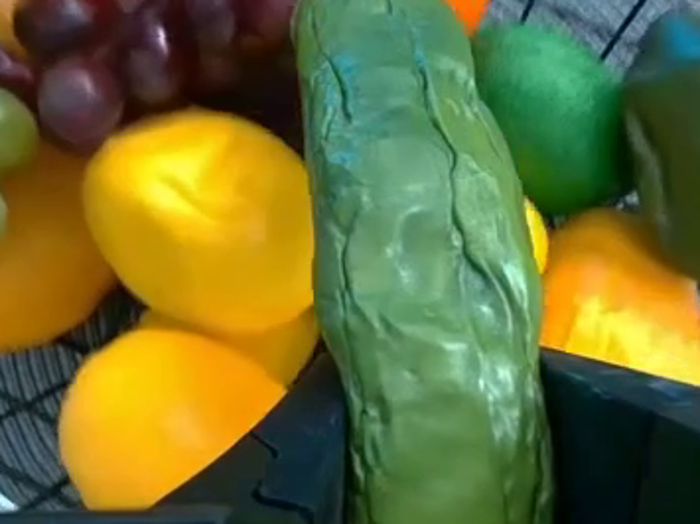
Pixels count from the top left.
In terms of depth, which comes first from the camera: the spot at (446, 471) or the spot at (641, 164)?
spot at (446, 471)

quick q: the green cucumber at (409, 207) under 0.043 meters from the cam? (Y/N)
N.

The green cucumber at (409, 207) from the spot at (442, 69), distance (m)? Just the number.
0.028

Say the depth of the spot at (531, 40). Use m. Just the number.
0.188

